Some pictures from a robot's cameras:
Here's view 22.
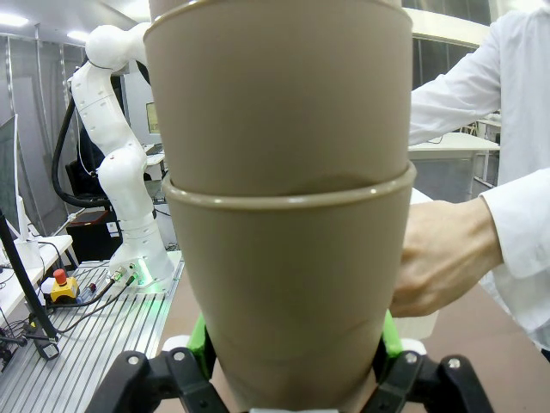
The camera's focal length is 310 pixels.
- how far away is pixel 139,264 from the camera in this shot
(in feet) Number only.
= 2.7
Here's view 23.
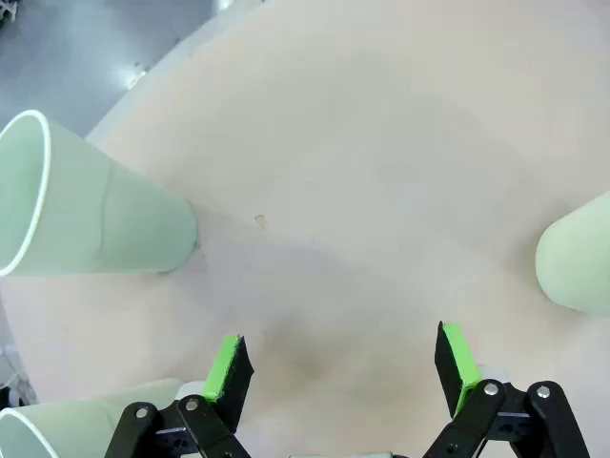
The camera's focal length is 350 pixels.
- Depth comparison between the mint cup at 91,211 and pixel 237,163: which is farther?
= pixel 237,163
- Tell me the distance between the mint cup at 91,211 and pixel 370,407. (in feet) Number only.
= 0.7
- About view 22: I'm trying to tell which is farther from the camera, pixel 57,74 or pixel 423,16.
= pixel 423,16
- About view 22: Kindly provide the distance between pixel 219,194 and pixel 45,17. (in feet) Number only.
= 15.2
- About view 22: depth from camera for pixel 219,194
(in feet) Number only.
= 0.2
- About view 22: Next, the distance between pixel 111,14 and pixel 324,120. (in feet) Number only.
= 15.6
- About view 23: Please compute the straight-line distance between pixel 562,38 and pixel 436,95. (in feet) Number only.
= 0.5
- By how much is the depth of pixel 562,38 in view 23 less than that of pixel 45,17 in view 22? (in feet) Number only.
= 7.5
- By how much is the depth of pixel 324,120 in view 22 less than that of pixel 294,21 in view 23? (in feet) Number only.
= 0.7
